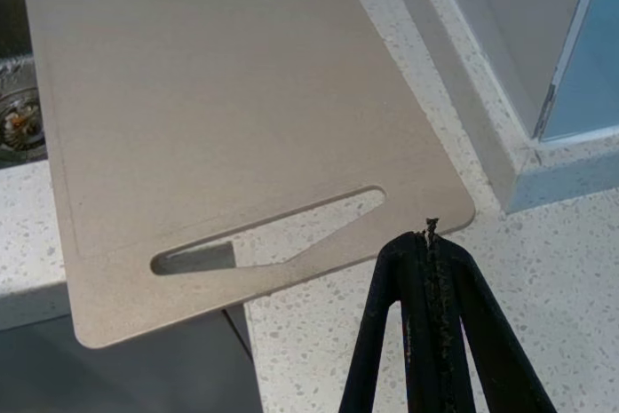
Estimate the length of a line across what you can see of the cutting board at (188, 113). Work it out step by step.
Actual size: about 24.4 cm
Edge pixels: (49, 159), (386, 49)
Size in pixels = sqrt((386 - 49)^2 + (159 - 49)^2) = 354 px
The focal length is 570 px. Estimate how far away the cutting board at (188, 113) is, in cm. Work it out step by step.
Distance from the camera = focal length * actual size / size in pixels = 570 * 24.4 / 354 = 39.3 cm
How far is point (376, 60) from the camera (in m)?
0.406
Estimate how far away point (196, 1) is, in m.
0.444
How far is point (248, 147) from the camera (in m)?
0.379
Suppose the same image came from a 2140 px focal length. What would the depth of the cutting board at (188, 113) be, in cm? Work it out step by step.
Distance from the camera = focal length * actual size / size in pixels = 2140 * 24.4 / 354 = 147.5 cm
